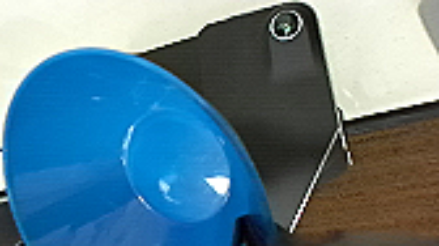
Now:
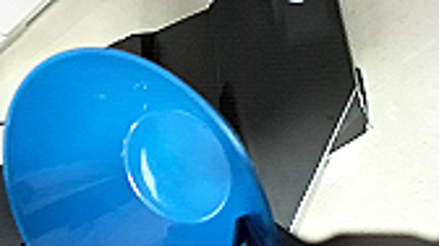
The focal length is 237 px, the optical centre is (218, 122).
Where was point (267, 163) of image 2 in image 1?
hidden
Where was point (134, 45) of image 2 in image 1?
hidden
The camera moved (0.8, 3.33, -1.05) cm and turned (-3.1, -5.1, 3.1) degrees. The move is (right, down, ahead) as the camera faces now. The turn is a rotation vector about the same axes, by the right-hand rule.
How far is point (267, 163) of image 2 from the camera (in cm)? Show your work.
Match in image 1: hidden, so can't triangulate
Depth by eye ~ 40.7 cm
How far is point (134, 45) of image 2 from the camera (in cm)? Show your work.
Match in image 1: hidden, so can't triangulate
Depth by eye ~ 57.6 cm
